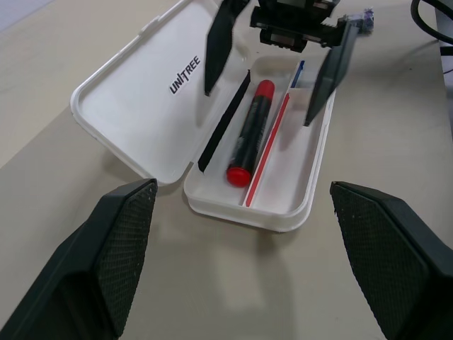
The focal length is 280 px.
the red marker est. width = 0.02 m.
camera depth of the red marker = 0.22 m.
